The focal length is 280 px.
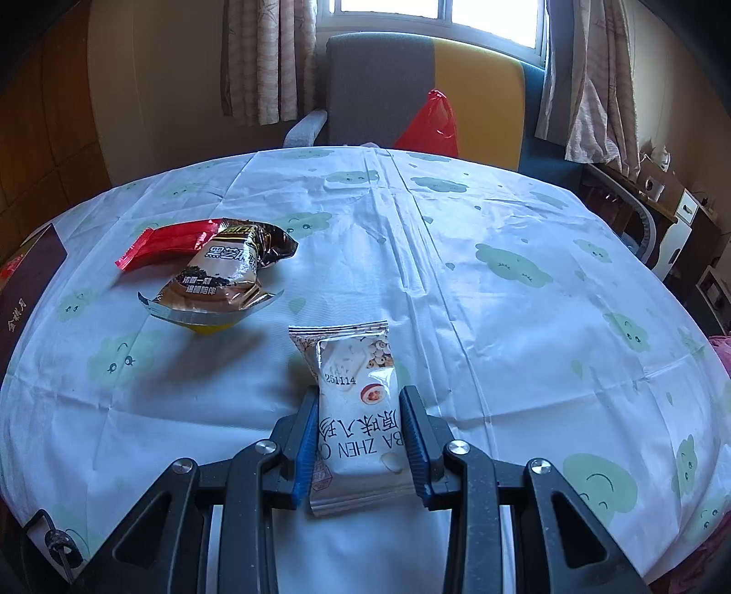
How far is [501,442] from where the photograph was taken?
0.358 ft

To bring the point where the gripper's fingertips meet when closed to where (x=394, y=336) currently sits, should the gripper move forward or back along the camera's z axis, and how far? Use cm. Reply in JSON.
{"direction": "forward", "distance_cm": 2.1}

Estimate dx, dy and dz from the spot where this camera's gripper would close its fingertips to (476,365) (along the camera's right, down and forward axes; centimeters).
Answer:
(6.1, -1.2, 0.9)

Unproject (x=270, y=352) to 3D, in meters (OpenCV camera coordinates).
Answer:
(-0.046, 0.017, 0.141)

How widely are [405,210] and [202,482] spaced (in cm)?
25.7

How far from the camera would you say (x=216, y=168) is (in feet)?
1.137

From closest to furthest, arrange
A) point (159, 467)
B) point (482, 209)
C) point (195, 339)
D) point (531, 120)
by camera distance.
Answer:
point (159, 467) → point (195, 339) → point (482, 209) → point (531, 120)

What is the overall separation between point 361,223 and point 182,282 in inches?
6.04

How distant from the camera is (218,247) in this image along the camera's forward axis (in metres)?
0.148

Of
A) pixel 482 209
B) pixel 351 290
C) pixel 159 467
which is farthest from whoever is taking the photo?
pixel 482 209

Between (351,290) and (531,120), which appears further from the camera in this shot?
(531,120)

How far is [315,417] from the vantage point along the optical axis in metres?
0.096

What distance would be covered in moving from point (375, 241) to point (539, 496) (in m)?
0.196

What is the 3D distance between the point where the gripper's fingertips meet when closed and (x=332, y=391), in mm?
25

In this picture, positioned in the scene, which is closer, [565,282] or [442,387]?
[442,387]

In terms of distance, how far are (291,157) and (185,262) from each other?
0.832 ft

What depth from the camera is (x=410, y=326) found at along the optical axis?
0.155 meters

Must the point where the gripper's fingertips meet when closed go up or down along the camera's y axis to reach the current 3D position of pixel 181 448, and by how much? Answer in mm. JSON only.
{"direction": "down", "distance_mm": 24}

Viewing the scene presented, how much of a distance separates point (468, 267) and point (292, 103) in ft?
3.424

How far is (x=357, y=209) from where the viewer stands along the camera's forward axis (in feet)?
0.813

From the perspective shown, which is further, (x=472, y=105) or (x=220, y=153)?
(x=220, y=153)

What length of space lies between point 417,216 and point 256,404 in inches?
8.17

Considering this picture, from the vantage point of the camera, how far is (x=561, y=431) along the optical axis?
0.362 feet

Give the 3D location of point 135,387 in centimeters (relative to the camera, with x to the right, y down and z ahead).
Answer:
(-12.7, 3.9, 11.8)

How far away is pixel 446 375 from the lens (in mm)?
134

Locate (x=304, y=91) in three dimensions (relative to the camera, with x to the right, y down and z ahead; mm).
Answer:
(-214, -890, 814)

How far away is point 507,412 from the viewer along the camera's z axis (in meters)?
0.119
